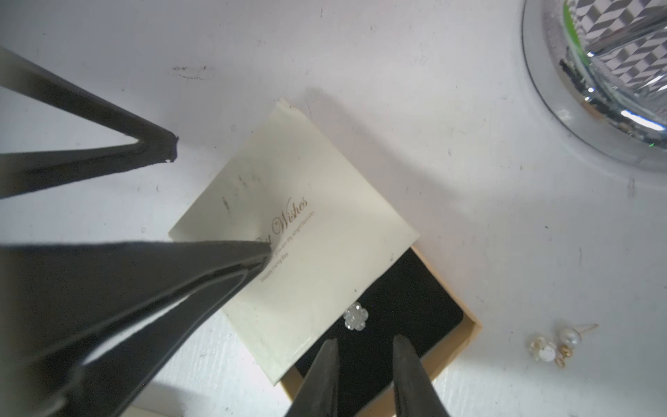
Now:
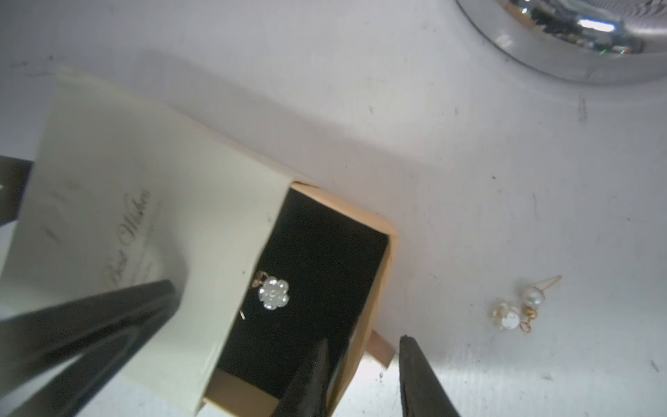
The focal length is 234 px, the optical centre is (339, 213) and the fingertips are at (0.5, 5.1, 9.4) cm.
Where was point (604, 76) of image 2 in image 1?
[654, 164]
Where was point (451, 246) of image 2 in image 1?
[501, 277]
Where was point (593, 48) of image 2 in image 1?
[643, 140]
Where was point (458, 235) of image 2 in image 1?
[508, 269]
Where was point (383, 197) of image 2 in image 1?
[448, 225]
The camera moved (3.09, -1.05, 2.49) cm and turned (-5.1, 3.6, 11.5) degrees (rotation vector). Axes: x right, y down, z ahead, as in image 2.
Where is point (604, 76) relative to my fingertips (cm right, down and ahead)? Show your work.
Same point in image 1: (654, 164)
Lens distortion: small, but non-square pixels can throw off triangulation
Depth by eye: about 9.1 cm
Right of the camera: about 10.3 cm
Down from the camera: about -5.0 cm
From the fingertips = (right, down, depth) - fingertips = (10.3, -5.0, 9.1) - (0.5, 5.1, 9.4) = (9.8, -10.1, -0.3) cm
Would closing now pinch that exact spot? no
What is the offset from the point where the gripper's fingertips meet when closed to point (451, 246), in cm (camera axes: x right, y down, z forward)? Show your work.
Same point in image 1: (501, 277)
Lens distortion: small
Corrected for the turn = (501, 277) rotated by (5.1, -3.6, -11.5) degrees = (485, 223)
Parallax in x = 485 - 451 = 34 px
Pixels from centre = 485 - 339 = 146 px
Depth = (focal length * move right - pixels from centre * move ahead) / parallax = (234 * 3.09 - 146 * 2.49) / 34 = (723.06 - 363.54) / 34 = 359.52 / 34 = 10.6 cm
Right of the camera = (x - centre x) * depth / focal length = (451 - 339) * 10.6 / 234 = 5.1 cm
Down from the camera = (y - centre y) * depth / focal length = (246 - 213) * 10.6 / 234 = 1.5 cm
From the fingertips = (right, down, depth) - fingertips = (5.1, 1.5, 10.6) - (0.5, 5.1, 9.4) = (4.6, -3.6, 1.2) cm
Would closing now pinch that exact spot? no
